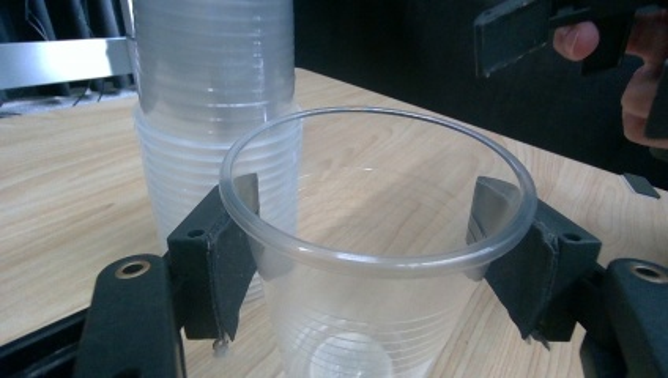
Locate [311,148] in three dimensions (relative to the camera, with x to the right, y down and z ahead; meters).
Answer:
(-0.007, -0.014, 0.116)

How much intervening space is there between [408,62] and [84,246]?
4.000 feet

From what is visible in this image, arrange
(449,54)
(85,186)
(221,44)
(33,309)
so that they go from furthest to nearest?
1. (449,54)
2. (85,186)
3. (33,309)
4. (221,44)

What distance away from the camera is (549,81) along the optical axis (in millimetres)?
981

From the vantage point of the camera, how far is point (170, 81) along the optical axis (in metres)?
0.118

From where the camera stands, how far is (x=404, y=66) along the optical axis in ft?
4.092

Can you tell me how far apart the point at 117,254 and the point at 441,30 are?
1192 millimetres

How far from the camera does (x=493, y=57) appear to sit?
148mm

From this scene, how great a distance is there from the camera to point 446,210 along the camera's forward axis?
0.349 feet

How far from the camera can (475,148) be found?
0.315 ft

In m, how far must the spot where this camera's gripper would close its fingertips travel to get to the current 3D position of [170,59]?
0.083

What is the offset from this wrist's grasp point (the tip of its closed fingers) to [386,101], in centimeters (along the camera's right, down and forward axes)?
(6.7, -13.1, 37.5)

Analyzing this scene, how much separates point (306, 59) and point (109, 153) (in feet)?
4.399

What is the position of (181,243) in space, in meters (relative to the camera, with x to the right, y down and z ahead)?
(-0.030, 0.011, 0.067)

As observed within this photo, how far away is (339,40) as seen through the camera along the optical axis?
4.547 ft

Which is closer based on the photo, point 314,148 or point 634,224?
point 314,148

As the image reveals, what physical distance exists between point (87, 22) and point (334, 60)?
104.3cm

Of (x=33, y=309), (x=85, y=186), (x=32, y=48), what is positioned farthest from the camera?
(x=32, y=48)

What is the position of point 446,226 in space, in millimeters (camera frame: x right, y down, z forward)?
(36, 12, 107)

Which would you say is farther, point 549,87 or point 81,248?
point 549,87

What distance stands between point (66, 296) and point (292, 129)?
0.495 ft

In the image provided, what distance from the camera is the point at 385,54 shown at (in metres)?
1.282

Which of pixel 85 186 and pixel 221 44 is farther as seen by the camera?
pixel 85 186

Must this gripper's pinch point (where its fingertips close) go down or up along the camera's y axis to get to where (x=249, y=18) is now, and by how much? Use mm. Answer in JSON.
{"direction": "up", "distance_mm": 64}

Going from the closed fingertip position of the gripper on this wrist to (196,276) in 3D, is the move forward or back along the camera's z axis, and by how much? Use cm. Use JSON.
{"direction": "back", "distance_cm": 4.4}

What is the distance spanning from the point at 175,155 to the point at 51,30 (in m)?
1.726

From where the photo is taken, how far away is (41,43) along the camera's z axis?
1270 millimetres
